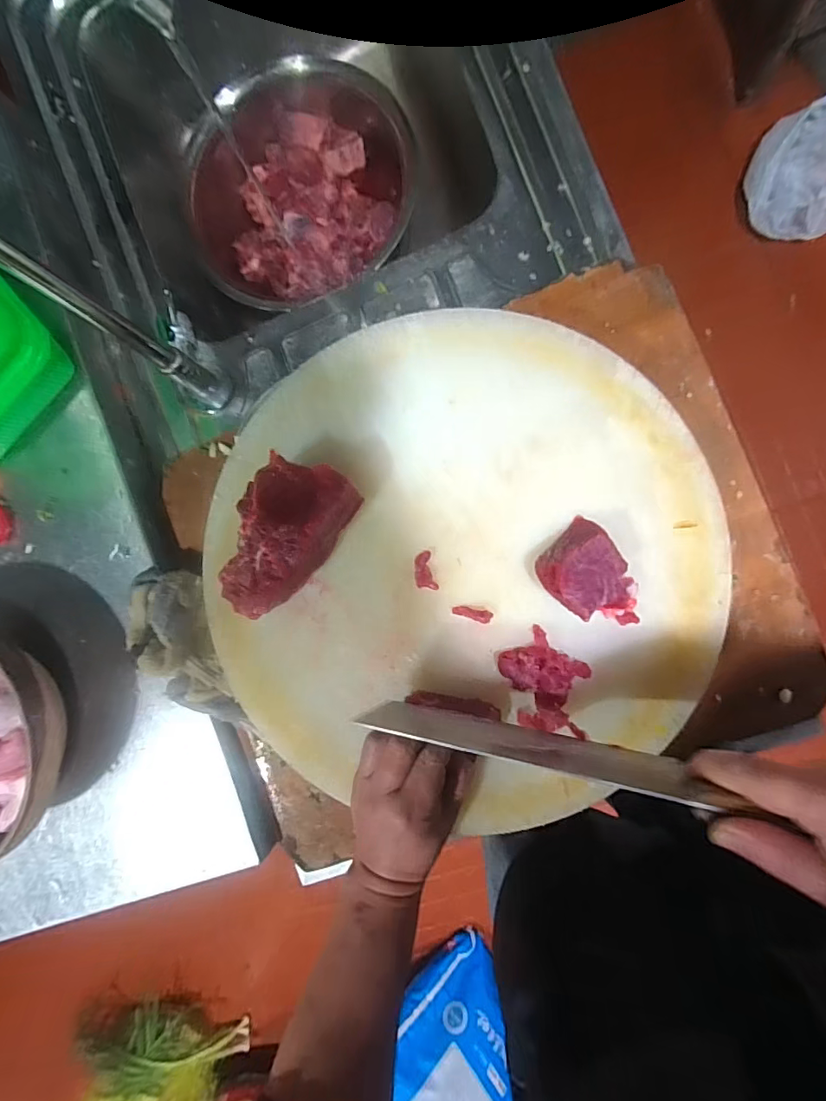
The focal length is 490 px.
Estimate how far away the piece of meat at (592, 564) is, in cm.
35.9
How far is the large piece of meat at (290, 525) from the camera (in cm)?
38.2
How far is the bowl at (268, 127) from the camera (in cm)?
54.4
